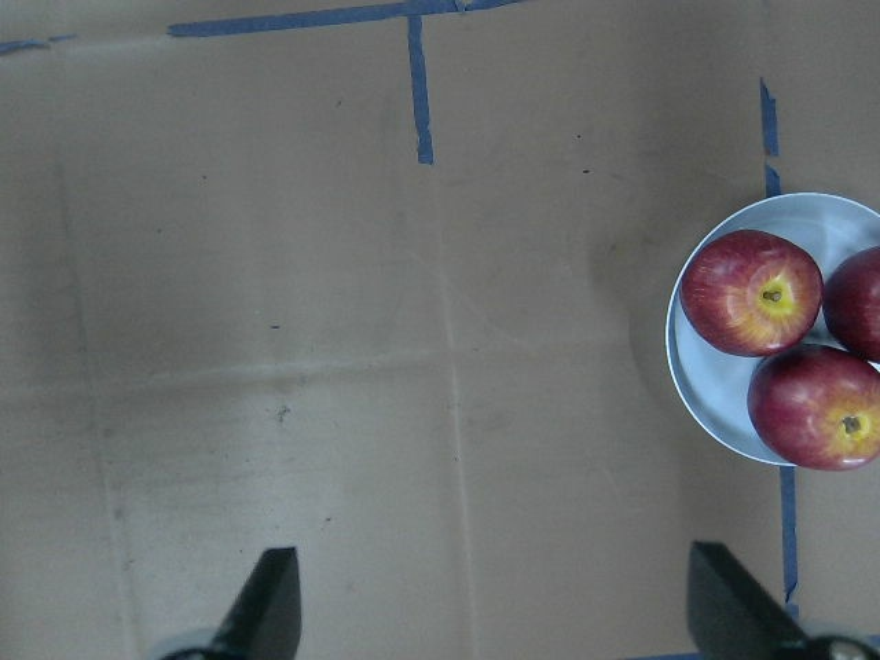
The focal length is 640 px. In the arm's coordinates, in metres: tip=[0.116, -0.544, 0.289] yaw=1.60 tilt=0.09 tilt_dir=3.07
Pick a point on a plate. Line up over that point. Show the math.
Plate: at (829, 226)
Where the gripper would land: (460, 409)
Offset right in the image ≈ 0.253 m
Offset up in the image ≈ 0.120 m
Image right, in the arm's axes = (cos(yaw), sin(yaw)) = (cos(1.60), sin(1.60)) = (-0.029, 1.000)
Image up, in the arm's axes = (-sin(yaw), cos(yaw)) = (-1.000, -0.029)
Move = offset right × image right + offset up × image up = 0.253 × (-0.029, 1.000) + 0.120 × (-1.000, -0.029) = (-0.127, 0.250) m
Target = tip + move = (0.116, -0.544) + (-0.127, 0.250) = (-0.011, -0.294) m
Distance to move = √((-0.127)² + 0.250²) = 0.280 m
Already lined up (within 0.02 m)? 0.280 ≥ 0.02, so no
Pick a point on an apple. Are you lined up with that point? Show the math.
Apple: at (752, 285)
Where the gripper would land: (460, 409)
Offset right in the image ≈ 0.172 m
Offset up in the image ≈ 0.078 m
Image right, in the arm's axes = (cos(yaw), sin(yaw)) = (cos(1.60), sin(1.60)) = (-0.029, 1.000)
Image up, in the arm's axes = (-sin(yaw), cos(yaw)) = (-1.000, -0.029)
Move = offset right × image right + offset up × image up = 0.172 × (-0.029, 1.000) + 0.078 × (-1.000, -0.029) = (-0.083, 0.170) m
Target = tip + move = (0.116, -0.544) + (-0.083, 0.170) = (0.033, -0.374) m
Distance to move = √((-0.083)² + 0.170²) = 0.189 m
Lined up (within 0.02 m)? 0.189 ≥ 0.02, so no
